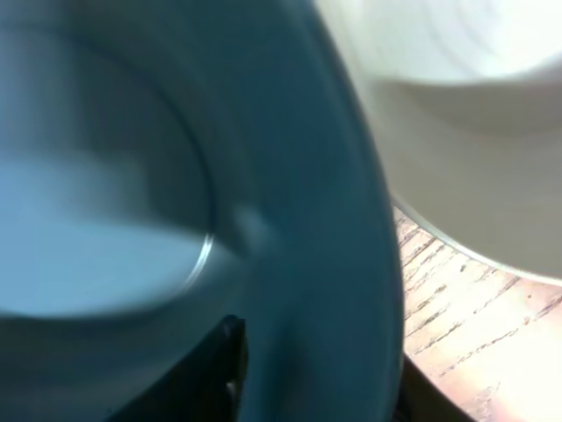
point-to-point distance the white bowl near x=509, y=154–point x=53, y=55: 128 millimetres
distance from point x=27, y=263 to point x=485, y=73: 151 millimetres
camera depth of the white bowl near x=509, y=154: 102 millimetres
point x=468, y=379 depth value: 135 millimetres
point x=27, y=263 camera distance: 129 millimetres
